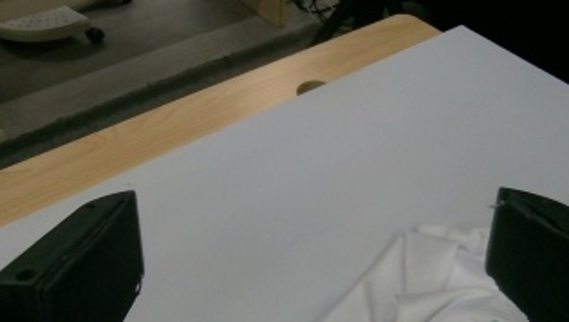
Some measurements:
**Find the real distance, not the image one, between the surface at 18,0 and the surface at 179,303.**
1208 millimeters

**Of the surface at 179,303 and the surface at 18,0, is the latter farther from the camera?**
yep

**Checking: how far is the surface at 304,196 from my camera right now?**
369 millimeters

